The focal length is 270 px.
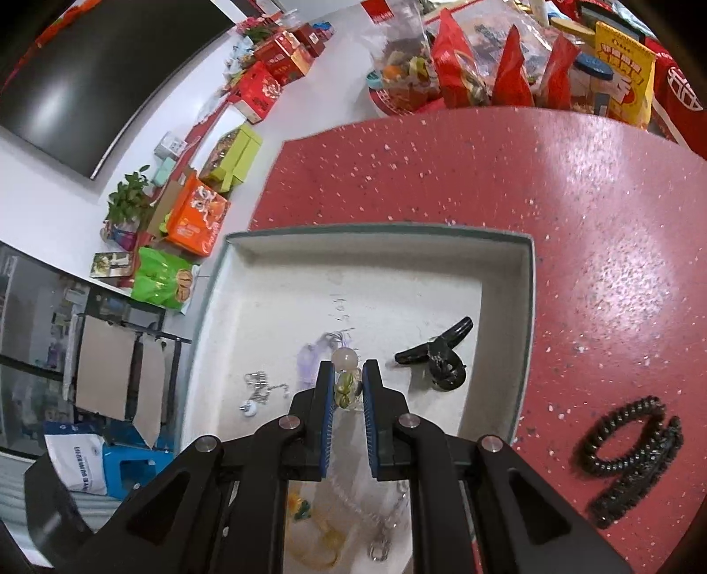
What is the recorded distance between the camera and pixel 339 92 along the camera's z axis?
4.098 feet

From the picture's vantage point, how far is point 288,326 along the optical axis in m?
0.185

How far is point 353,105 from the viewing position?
114.5 cm

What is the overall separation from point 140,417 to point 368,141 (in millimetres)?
1191

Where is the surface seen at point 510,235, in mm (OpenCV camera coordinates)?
(77, -31, 108)

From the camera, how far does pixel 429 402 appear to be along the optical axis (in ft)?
0.433

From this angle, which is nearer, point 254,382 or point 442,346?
point 442,346

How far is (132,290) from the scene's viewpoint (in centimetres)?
95.5

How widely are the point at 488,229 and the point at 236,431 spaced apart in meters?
0.215

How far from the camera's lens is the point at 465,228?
12.0 centimetres

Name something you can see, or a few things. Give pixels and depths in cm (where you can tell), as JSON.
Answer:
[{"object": "black spiral hair tie", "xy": [627, 454]}, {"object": "white pendant", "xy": [250, 408], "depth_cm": 17.6}, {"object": "red table", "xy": [442, 168], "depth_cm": 17.3}, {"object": "shallow white box", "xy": [525, 309], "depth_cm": 10.3}, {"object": "purple cord bracelet", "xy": [346, 384]}]

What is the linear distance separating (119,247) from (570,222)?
5.630ft

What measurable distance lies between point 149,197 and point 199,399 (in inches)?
62.86

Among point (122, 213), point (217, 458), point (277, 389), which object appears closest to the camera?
point (217, 458)

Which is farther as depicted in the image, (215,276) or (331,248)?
(215,276)

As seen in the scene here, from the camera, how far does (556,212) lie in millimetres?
128

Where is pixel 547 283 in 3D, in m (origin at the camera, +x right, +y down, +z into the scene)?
(0.114, -0.010, 0.123)

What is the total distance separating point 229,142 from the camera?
124.0 cm
